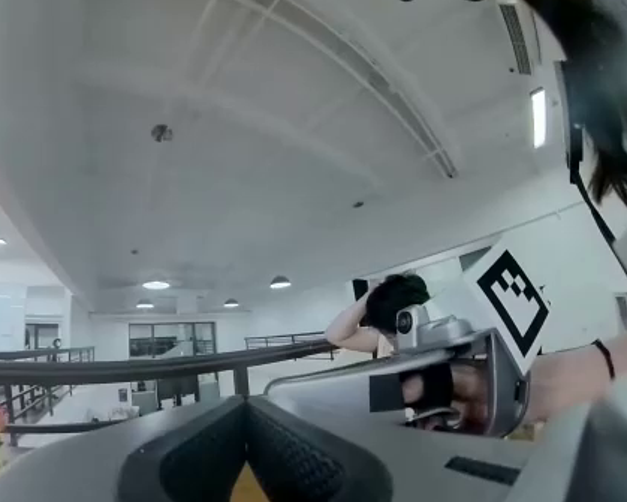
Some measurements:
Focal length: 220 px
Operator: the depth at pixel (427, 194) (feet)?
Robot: 15.5 feet
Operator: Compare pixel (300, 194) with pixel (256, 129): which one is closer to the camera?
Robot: pixel (256, 129)
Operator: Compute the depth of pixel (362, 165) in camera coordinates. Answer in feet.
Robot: 12.4 feet
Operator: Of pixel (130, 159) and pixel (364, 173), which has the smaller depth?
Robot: pixel (130, 159)
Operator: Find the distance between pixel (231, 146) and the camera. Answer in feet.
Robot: 9.1 feet
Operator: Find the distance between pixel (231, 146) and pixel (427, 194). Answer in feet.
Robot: 12.8 feet
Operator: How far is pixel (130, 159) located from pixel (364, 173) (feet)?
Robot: 11.7 feet
